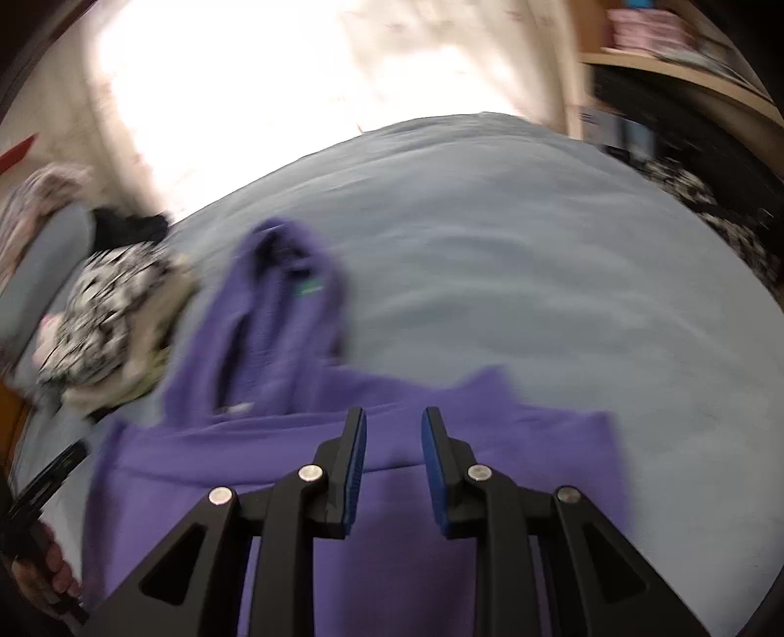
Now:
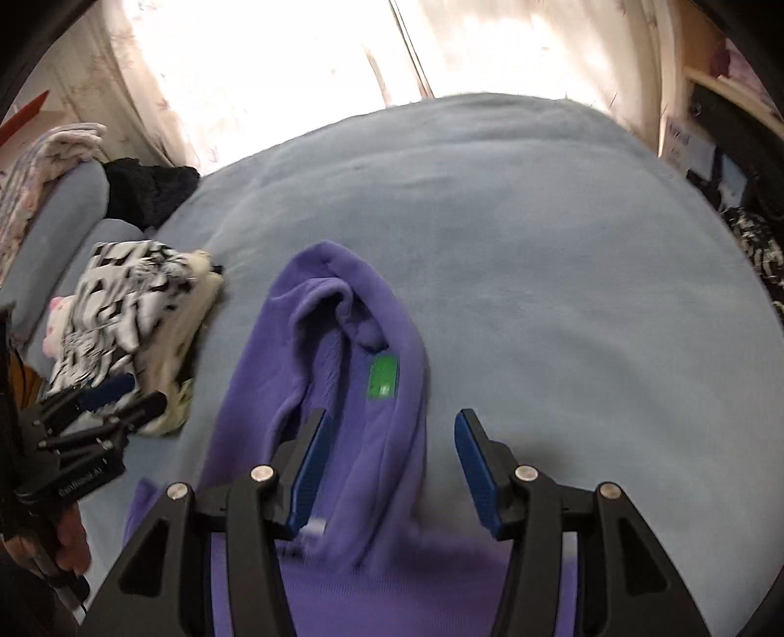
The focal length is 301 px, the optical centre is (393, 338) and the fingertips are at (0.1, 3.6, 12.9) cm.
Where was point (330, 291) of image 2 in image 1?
[273, 230]
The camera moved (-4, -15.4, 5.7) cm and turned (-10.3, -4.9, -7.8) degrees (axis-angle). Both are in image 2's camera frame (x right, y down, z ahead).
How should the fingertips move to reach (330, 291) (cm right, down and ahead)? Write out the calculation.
Same point in image 1: (273, 230)
Lens distortion: too large to triangulate
Depth by eye ≈ 25.3 cm
Right of the camera ≈ -5.5 cm
Down from the camera ≈ -4.0 cm
From the fingertips = (right, down, depth) − fingertips = (-5.5, -4.0, 25.3) − (0.1, 3.6, 12.9) = (-5.6, -7.6, 12.4) cm
Between the fingers? no
